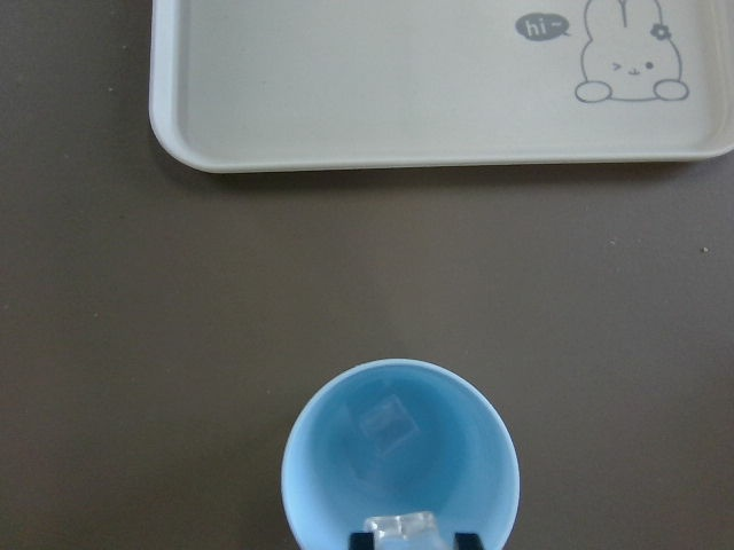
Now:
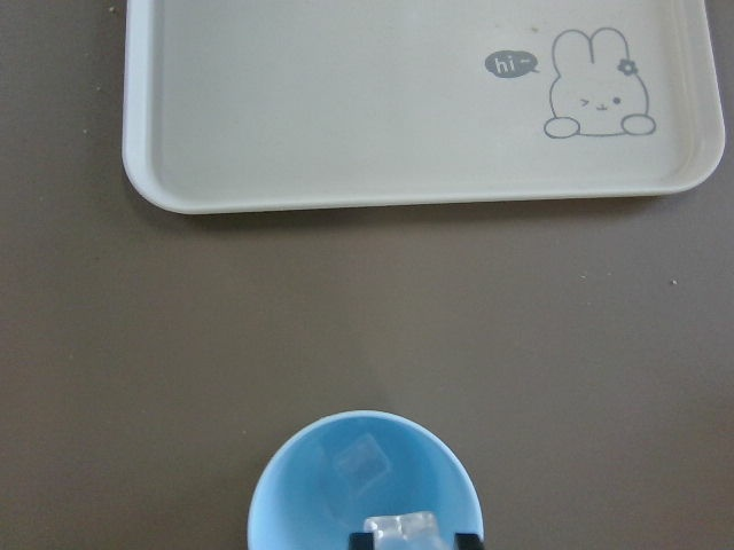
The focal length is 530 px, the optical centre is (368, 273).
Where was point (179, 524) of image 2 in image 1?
[203, 482]
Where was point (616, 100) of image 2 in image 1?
[649, 65]
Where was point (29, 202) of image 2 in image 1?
[54, 159]
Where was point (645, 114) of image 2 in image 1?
[677, 79]
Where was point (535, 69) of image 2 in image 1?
[566, 32]
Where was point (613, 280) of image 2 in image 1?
[643, 246]
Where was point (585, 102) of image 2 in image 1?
[617, 66]
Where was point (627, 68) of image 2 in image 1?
[661, 32]
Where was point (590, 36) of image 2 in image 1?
[622, 0]
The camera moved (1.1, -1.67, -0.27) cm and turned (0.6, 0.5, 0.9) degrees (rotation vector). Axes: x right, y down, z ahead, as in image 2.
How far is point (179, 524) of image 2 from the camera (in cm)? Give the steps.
In image 1: (203, 482)
Lens distortion: small
Corrected for the turn = (203, 482) rotated by (-0.6, -0.5, -0.9) degrees = (201, 492)
Parallax in y = 492 - 524 = -32 px
Pixels from centre = 492 - 273 = 219 px
Depth = (focal length * move down - pixels from centre * move ahead) / parallax = (530 * (-1.67) - 219 * (-0.27)) / (-32) = (-885.1 - (-59.13)) / (-32) = -825.97 / (-32) = 25.8 cm
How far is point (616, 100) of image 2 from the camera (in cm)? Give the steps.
In image 1: (649, 65)
Lens distortion: small
Corrected for the turn = (649, 65) rotated by (-0.6, -0.5, -0.9) degrees = (639, 68)
Parallax in y = 68 - 100 = -32 px
Pixels from centre = 68 - 273 = -205 px
Depth = (focal length * move down - pixels from centre * move ahead) / parallax = (530 * (-1.67) - (-205) * (-0.27)) / (-32) = (-885.1 - 55.35) / (-32) = -940.45 / (-32) = 29.4 cm
